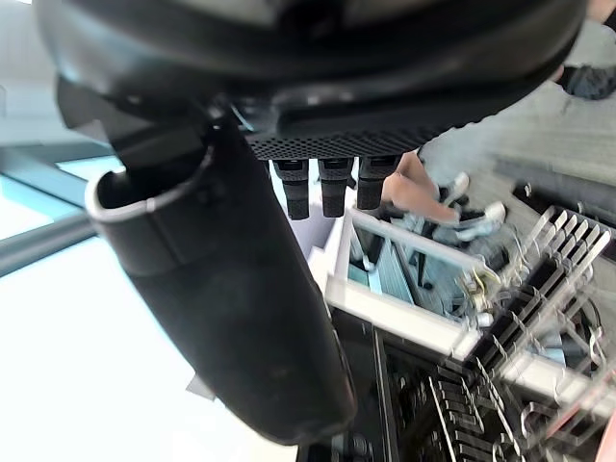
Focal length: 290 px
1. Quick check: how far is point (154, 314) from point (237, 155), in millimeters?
About 36 mm.
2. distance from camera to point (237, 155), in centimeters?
About 5.0 cm.
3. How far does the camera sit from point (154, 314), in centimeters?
About 5.7 cm.
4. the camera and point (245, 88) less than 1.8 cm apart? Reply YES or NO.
NO.
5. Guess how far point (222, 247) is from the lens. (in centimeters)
About 5.2 cm.
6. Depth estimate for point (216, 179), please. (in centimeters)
About 4.8 cm.
